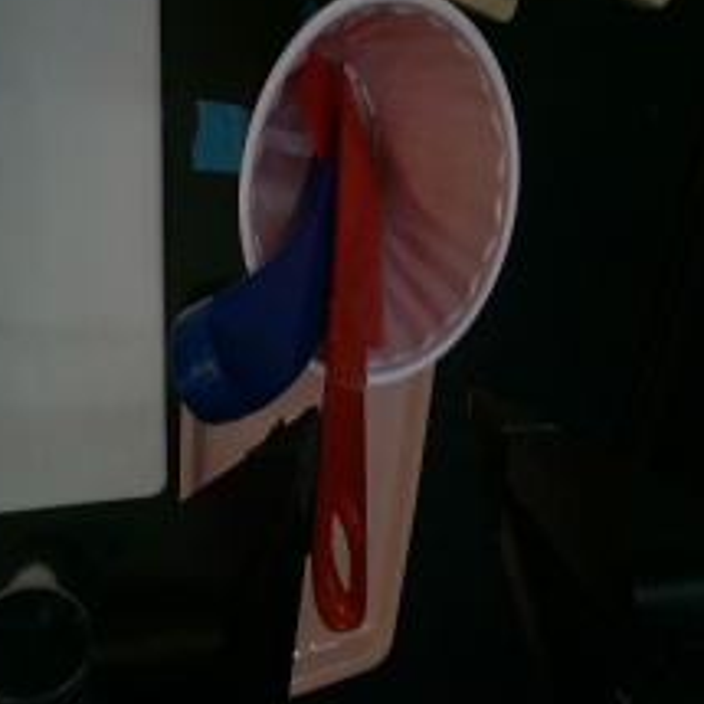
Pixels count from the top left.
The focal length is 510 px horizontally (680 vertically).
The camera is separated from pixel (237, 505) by 4 inches.
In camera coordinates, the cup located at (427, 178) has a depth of 9 inches.
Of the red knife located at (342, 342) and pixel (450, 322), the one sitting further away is pixel (450, 322).
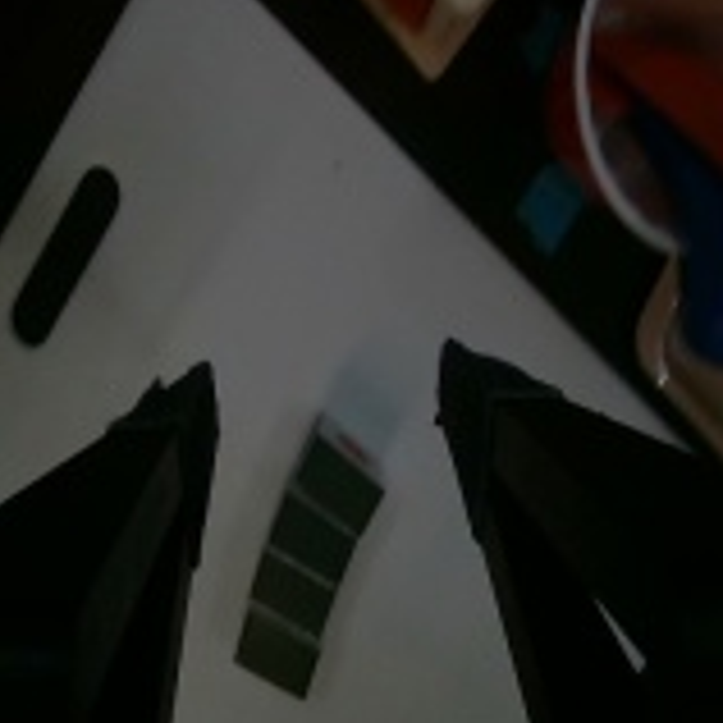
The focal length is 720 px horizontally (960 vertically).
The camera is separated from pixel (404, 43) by 13 inches.
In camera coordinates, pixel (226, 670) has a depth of 14 inches.
